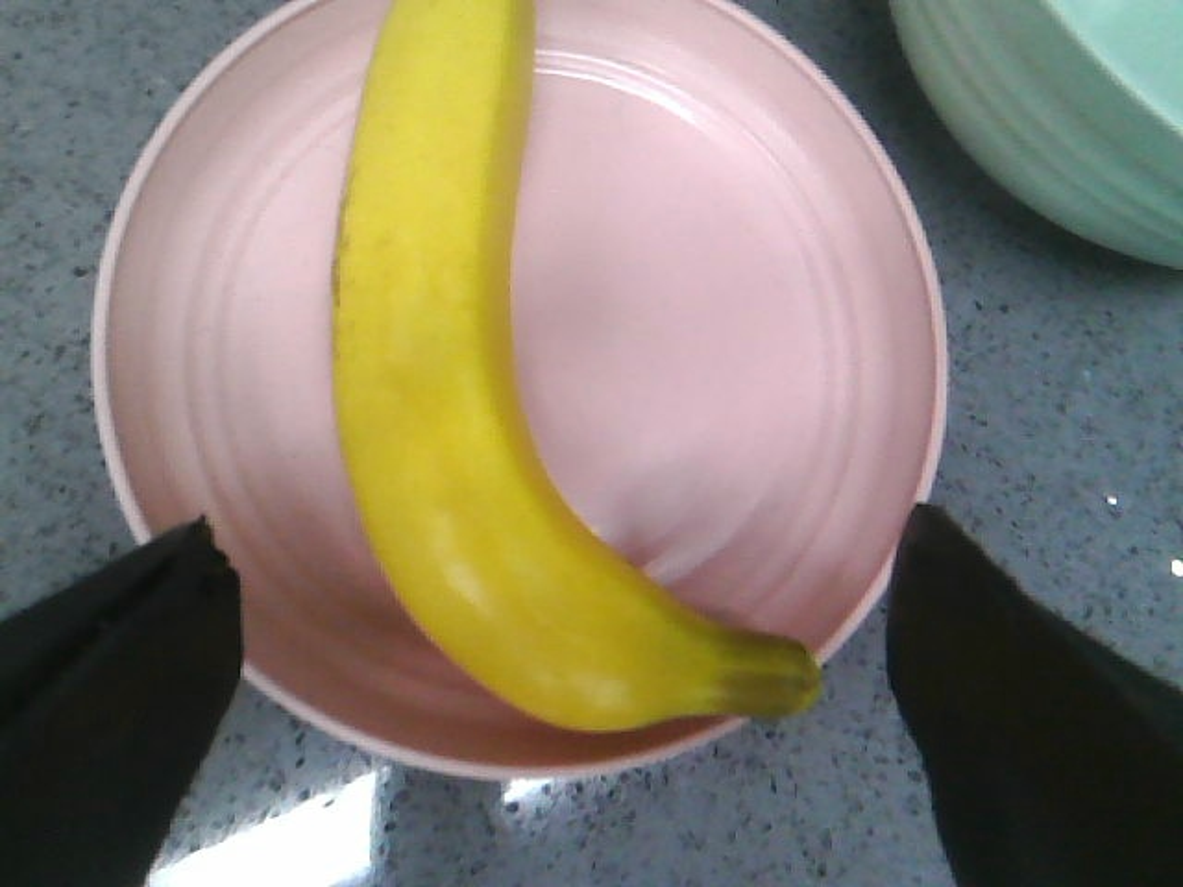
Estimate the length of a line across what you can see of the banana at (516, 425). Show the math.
Actual span ≈ 15.4 cm
Edges: (366, 76), (645, 722)
Span in pixels = √((645 − 366)² + (722 − 76)²) = 704 px
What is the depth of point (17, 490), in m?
0.213
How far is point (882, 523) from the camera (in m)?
0.225
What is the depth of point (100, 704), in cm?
7.3
